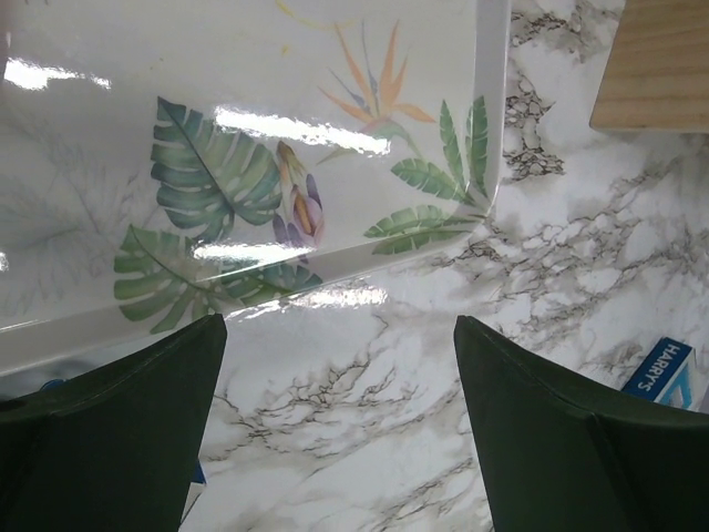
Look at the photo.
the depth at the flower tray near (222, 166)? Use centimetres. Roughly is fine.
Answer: 20 cm.
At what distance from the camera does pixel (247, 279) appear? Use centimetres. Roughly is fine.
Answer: 22 cm.
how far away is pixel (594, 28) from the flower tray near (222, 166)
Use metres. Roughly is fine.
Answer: 0.29 m.
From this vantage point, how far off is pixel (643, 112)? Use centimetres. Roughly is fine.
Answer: 31 cm.
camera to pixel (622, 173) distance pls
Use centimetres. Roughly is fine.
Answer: 39 cm.
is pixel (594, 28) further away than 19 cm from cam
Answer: Yes.
